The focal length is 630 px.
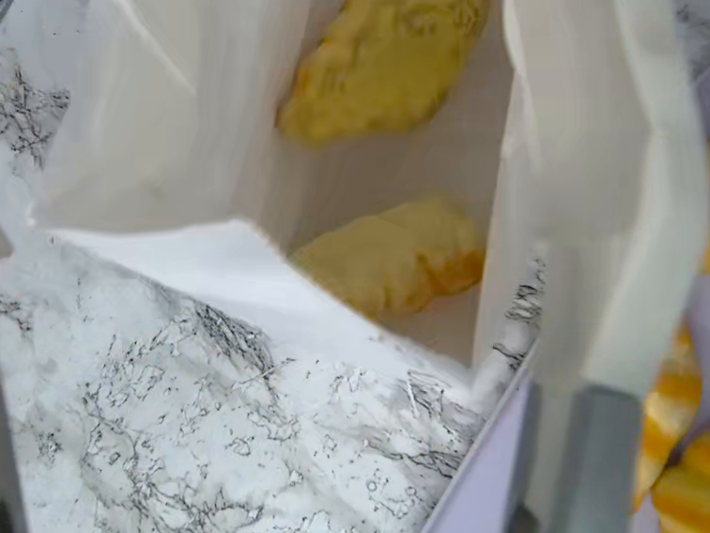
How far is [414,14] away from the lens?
0.300 metres

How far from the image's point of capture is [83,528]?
0.406m

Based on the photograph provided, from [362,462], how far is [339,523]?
0.035m

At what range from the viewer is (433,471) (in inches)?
14.94

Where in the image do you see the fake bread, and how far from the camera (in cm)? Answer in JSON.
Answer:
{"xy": [386, 63], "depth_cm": 29.9}

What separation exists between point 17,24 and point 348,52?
36.5cm

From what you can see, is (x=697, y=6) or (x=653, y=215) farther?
(x=697, y=6)

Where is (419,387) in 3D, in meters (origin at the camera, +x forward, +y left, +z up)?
(0.389, -0.033, -0.066)

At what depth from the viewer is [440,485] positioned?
1.239 ft

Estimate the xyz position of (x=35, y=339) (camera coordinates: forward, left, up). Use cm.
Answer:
(43.7, 23.7, -5.0)

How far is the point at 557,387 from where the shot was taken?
0.073 metres

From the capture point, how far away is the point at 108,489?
40.8 cm

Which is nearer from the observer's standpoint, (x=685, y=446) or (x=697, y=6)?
(x=685, y=446)

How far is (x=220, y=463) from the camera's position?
15.74 inches

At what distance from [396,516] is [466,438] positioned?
58 mm

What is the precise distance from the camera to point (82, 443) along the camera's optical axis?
0.417 meters

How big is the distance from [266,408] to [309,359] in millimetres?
40

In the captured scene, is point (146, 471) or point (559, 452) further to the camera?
point (146, 471)
